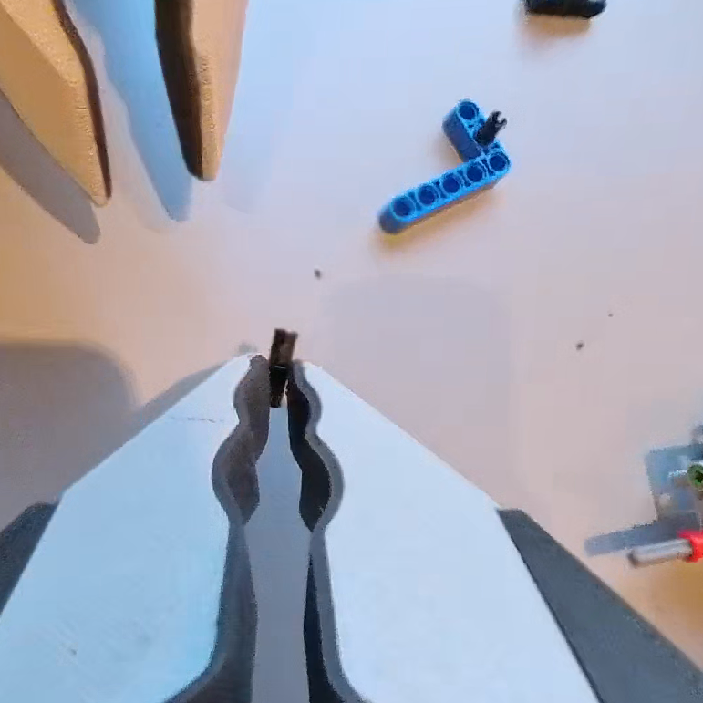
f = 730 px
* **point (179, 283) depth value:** 178 millimetres
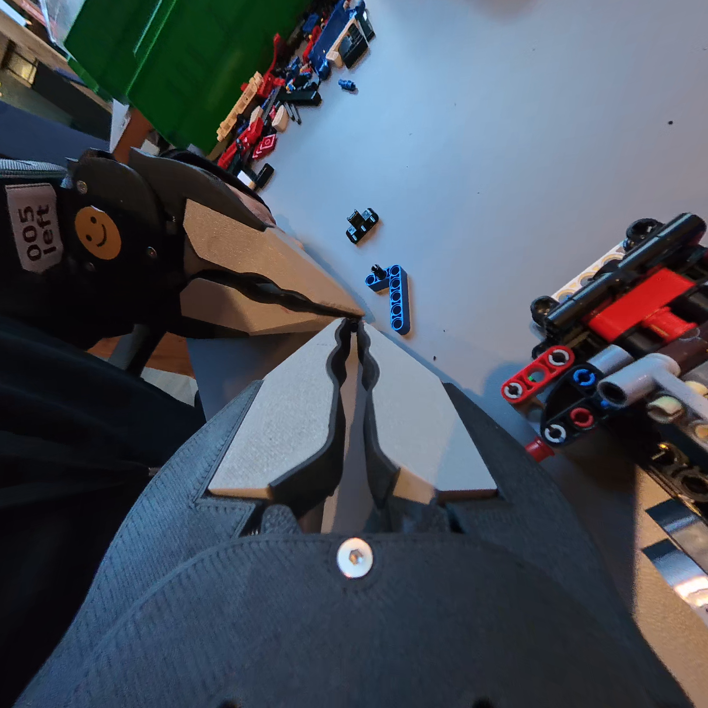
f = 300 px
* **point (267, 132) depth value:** 330 millimetres
